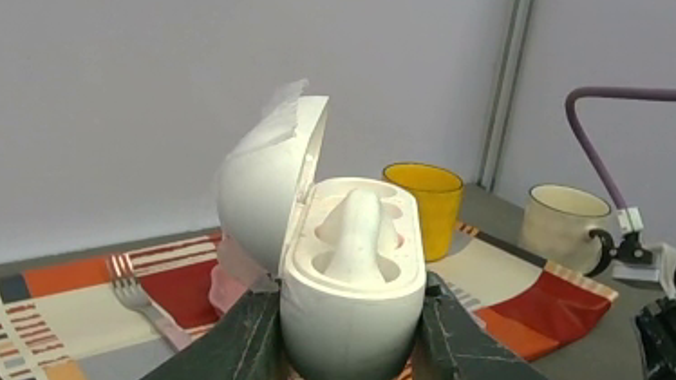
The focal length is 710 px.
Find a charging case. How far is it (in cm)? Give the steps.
Position in the image: (338, 241)
Opposite edges: (269, 116), (399, 373)
Apparent size = √((399 - 269)² + (373 - 116)²) = 288 px
True size ≈ 5.1 cm
Depth = focal length × true size / apparent size = 710 × 5.1 / 288 = 12.6 cm
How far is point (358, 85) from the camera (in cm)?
89.2
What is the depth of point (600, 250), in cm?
72.4
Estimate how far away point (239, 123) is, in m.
0.804
